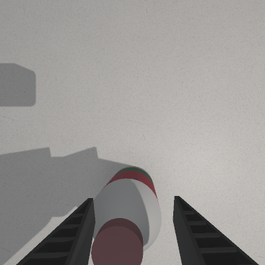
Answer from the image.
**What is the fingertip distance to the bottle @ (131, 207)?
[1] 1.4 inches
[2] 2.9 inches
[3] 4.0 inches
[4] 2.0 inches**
1

